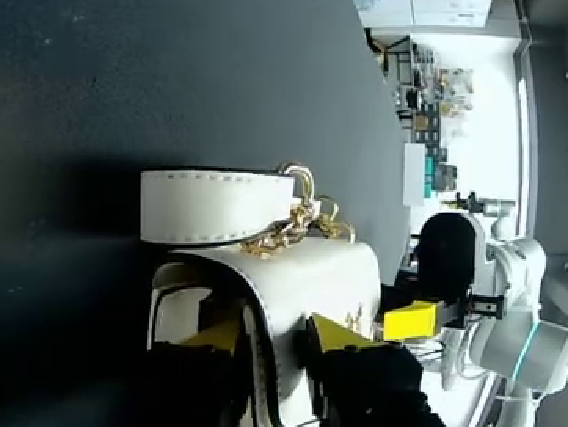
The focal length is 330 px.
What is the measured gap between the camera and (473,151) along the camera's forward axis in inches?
197.14

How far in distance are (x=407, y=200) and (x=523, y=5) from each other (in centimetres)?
466.7

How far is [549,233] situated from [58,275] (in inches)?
231.92

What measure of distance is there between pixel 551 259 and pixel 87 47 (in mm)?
5807

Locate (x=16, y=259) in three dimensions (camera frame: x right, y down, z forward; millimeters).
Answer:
(-70, 13, 66)

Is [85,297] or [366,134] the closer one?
[85,297]

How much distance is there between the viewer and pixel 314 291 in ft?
0.435

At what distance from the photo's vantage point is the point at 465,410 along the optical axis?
4.162 metres

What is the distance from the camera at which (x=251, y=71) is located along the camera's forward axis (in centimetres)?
17.1

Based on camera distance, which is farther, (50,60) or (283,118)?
(283,118)

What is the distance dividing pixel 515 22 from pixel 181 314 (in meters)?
5.944

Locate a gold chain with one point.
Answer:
[302,225]

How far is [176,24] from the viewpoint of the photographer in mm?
113

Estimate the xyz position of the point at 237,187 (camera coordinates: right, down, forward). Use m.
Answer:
(-0.015, -0.008, 0.104)

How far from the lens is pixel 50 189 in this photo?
0.076 metres

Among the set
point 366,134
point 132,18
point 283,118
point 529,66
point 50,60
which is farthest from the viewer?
point 529,66

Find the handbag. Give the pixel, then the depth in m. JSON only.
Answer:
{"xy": [302, 275], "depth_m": 0.129}

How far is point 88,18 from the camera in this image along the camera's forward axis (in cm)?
7.6

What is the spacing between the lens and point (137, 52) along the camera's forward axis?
98 mm
